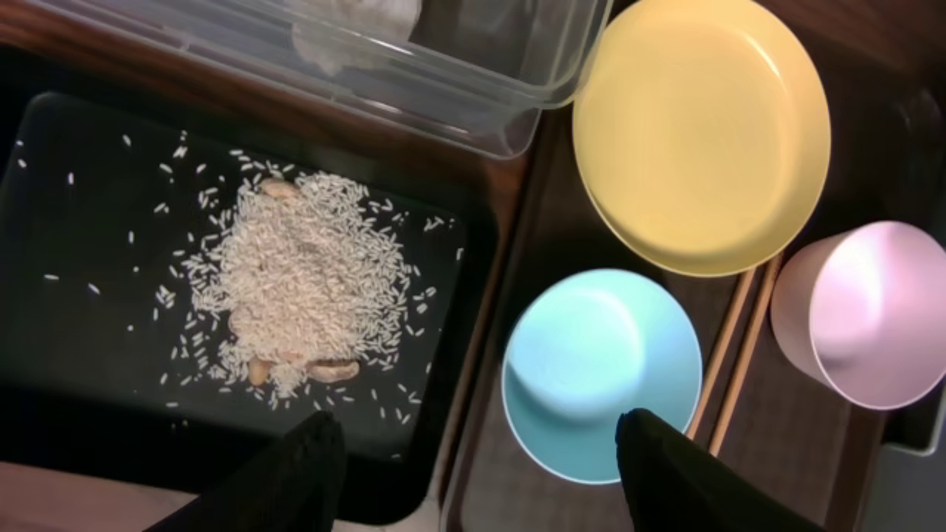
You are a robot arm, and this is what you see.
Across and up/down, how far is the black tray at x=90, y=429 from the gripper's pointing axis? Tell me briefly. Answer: You'd move 21.1 centimeters left and 12.2 centimeters down.
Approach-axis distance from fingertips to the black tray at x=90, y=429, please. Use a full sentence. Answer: Projected onto the approach axis, the distance from the fingertips to the black tray at x=90, y=429 comes to 12.3 centimeters.
